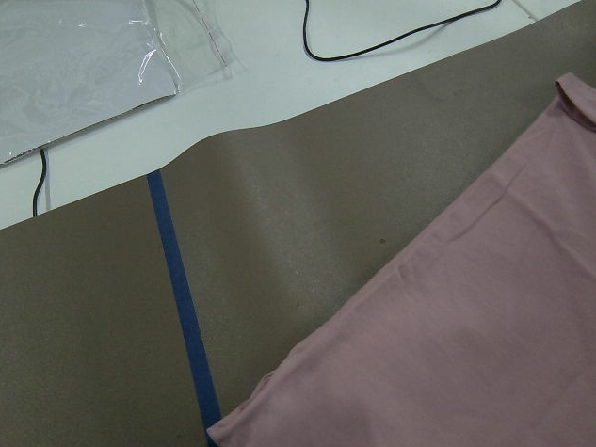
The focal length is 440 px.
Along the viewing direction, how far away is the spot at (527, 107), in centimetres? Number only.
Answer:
28.8
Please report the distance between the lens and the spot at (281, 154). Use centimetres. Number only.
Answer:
29.9
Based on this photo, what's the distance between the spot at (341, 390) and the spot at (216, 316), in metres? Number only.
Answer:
0.080
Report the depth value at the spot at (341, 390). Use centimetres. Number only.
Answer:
21.9
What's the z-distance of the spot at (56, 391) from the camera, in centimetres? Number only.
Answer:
24.2
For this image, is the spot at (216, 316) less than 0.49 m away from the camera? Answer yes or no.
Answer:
Yes
